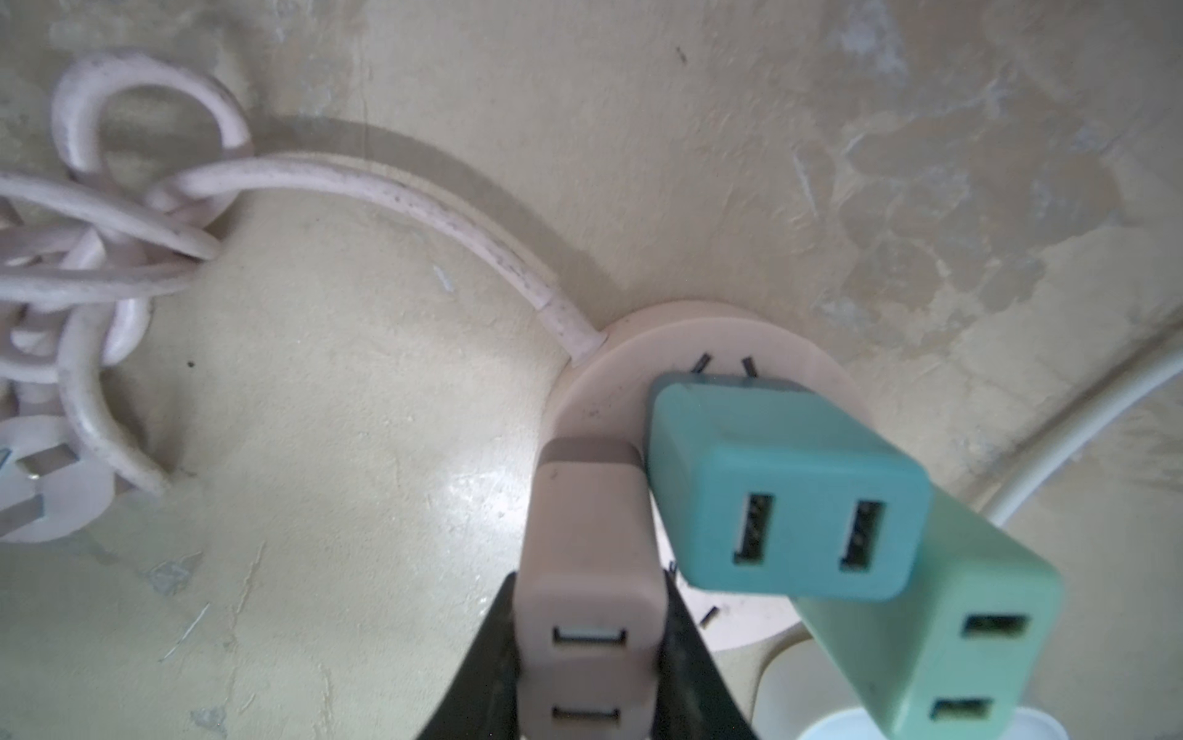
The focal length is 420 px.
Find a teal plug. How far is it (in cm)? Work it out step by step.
Position in the image: (934, 653)
Edge pixels: (858, 696), (1041, 559)
Size in the image = sqrt((1041 - 858)^2 + (696 - 559)^2) = 229 px
True size: about 4.1 cm
Depth = focal length * true size / size in the image = 420 * 4.1 / 229 = 7.5 cm
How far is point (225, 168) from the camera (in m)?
0.116
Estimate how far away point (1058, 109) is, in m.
0.119
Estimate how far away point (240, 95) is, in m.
0.120
